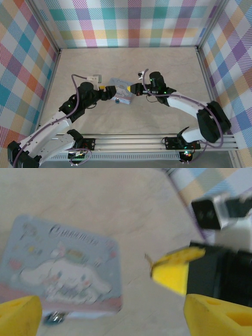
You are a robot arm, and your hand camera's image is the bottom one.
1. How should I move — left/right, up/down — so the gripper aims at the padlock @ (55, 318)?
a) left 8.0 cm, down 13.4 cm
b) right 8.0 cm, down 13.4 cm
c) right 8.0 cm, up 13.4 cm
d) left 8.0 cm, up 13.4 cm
a
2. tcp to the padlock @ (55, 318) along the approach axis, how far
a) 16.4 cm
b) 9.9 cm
b
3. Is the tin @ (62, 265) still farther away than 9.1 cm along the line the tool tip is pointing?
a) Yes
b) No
a
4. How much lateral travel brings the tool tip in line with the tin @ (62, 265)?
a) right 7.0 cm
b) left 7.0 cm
b
